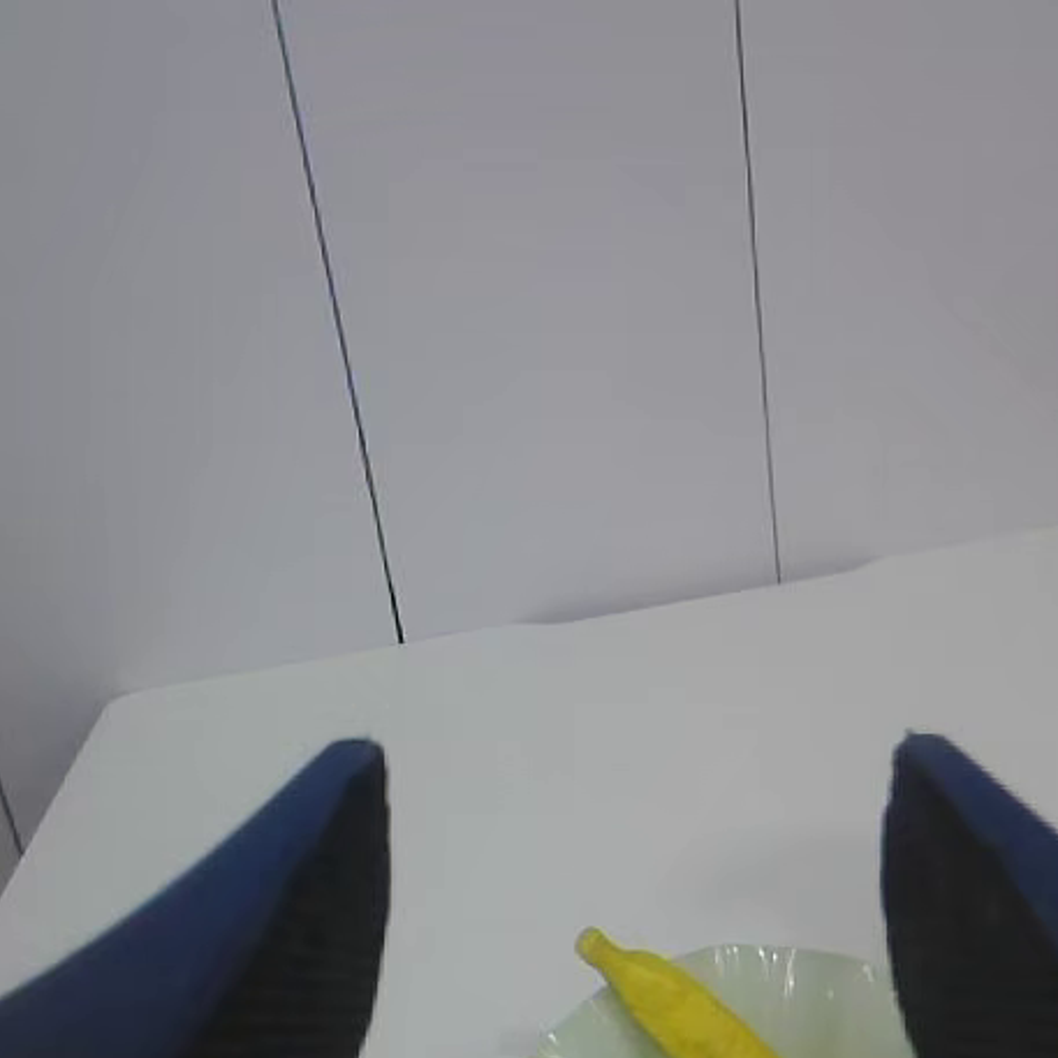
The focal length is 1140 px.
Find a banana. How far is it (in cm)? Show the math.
Pixel: (704, 1033)
Edge pixels: (668, 1055), (722, 1001)
Size in the image = √((722 - 668)² + (1055 - 1001)²) = 76 px
True size ≈ 3.5 cm
Distance = focal length × true size / size in the image = 1140 × 3.5 / 76 = 52.5 cm
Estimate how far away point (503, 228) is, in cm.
102.6
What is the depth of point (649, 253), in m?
1.055
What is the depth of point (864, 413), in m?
1.144
